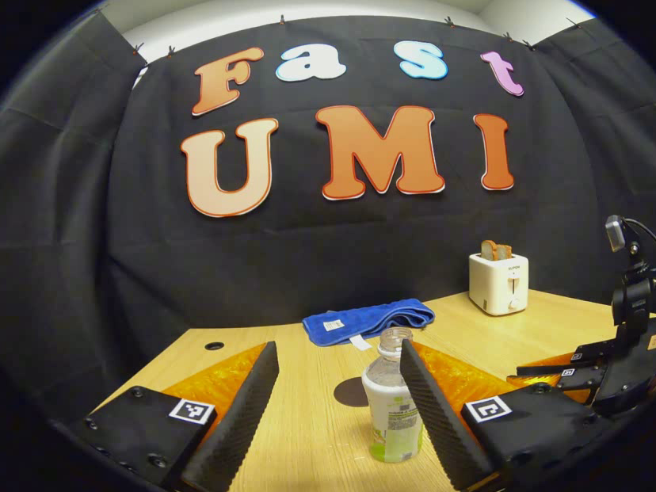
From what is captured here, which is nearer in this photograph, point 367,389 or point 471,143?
point 367,389

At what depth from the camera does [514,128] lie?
2.102ft

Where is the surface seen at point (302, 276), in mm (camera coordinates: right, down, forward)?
(-69, 94, 666)

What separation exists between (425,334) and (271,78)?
3.067 feet

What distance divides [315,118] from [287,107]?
9.8cm

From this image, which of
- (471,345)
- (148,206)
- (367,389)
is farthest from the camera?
(148,206)

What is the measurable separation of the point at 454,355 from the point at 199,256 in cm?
67.3

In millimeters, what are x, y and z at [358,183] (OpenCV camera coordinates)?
(78, -181, 625)

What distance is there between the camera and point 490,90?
24.14 inches

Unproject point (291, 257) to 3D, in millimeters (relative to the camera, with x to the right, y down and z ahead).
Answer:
(-94, 35, 653)

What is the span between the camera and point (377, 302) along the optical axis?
70.0cm

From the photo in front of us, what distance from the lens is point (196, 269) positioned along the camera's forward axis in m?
0.64

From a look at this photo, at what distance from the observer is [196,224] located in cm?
62.3

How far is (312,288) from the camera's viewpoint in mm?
676

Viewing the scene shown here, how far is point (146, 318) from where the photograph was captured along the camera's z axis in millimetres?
641

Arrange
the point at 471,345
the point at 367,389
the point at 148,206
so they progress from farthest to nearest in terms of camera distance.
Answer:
the point at 148,206
the point at 471,345
the point at 367,389

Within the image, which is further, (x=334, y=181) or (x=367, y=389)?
(x=334, y=181)

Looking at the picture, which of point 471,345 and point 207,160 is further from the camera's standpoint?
point 207,160

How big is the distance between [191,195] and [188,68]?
623 millimetres

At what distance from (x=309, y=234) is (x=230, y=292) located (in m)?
0.29

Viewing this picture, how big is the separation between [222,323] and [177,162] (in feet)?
1.83

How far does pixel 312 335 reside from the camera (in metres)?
0.59

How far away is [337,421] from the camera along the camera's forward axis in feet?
0.92
